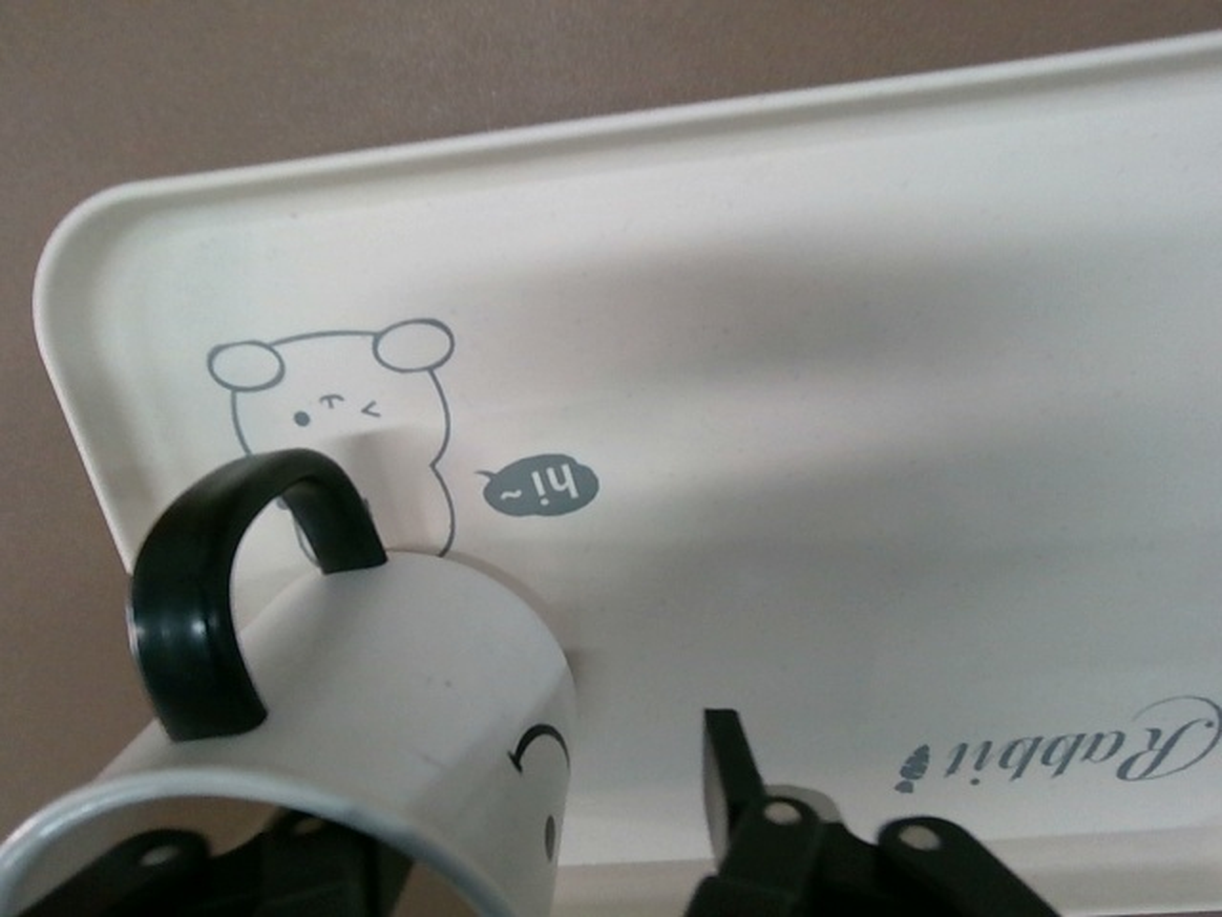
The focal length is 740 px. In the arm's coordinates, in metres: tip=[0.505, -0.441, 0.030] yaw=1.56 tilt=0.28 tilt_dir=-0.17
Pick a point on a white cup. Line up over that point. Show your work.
White cup: pixel (413, 725)
Where the gripper would land: (570, 746)
Gap right in the picture: about -0.022 m
Gap up in the picture: about 0.033 m
Picture right, in the arm's axes = (cos(yaw), sin(yaw)) = (cos(1.56), sin(1.56)) = (0.011, 1.000)
Picture up, in the arm's axes = (-sin(yaw), cos(yaw)) = (-1.000, 0.011)
Move = gap right * picture right + gap up * picture up = -0.022 * (0.011, 1.000) + 0.033 * (-1.000, 0.011) = (-0.033, -0.022) m
New position = tip + move = (0.505, -0.441) + (-0.033, -0.022) = (0.472, -0.463) m
Length of the move = sqrt((-0.033)^2 + (-0.022)^2) = 0.040 m
Lined up already (within 0.02 m)? 0.040 >= 0.02, so no
